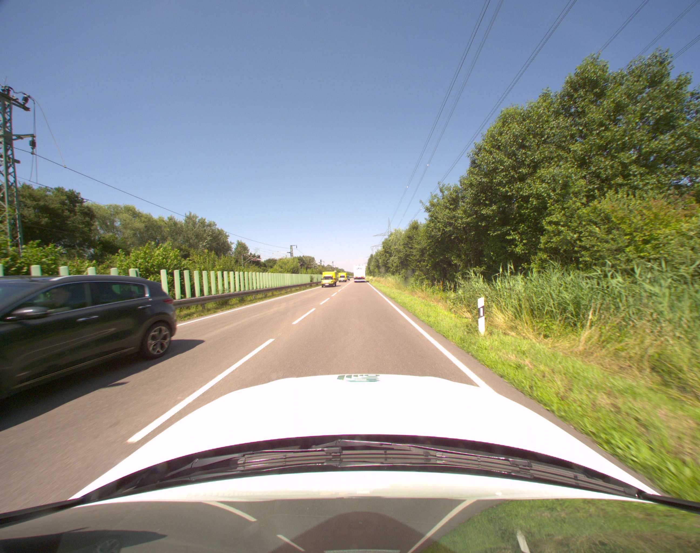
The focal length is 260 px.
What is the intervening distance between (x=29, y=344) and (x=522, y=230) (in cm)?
1278

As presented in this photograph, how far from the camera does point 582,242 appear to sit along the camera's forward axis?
746 cm

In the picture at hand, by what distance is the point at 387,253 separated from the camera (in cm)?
5091

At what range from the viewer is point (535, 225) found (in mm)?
9911

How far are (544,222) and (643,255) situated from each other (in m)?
2.76

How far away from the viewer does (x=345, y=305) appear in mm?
13572

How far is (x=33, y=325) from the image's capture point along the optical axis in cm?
329

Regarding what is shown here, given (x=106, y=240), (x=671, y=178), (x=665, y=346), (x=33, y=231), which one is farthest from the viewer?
(x=106, y=240)

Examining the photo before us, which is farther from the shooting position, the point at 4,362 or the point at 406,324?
the point at 406,324

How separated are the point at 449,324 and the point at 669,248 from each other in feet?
16.4

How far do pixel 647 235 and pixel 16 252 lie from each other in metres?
18.4

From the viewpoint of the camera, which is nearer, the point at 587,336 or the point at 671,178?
the point at 587,336

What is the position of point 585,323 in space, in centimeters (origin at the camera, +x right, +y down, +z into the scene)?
(469, 96, 533)

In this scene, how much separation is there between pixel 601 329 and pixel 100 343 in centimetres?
893

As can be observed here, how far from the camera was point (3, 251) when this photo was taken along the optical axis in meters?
8.61

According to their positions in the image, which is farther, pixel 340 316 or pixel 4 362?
pixel 340 316

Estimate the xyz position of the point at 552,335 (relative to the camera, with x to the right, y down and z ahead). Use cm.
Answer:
(479, 144, 634)

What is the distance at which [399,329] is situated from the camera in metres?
7.41

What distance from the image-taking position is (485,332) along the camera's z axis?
595cm

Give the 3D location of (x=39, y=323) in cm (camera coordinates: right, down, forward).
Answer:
(-405, 61, 337)

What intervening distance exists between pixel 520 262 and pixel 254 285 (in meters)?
16.3

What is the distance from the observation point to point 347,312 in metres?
10.9

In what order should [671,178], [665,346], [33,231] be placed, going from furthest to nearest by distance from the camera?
[33,231] → [671,178] → [665,346]
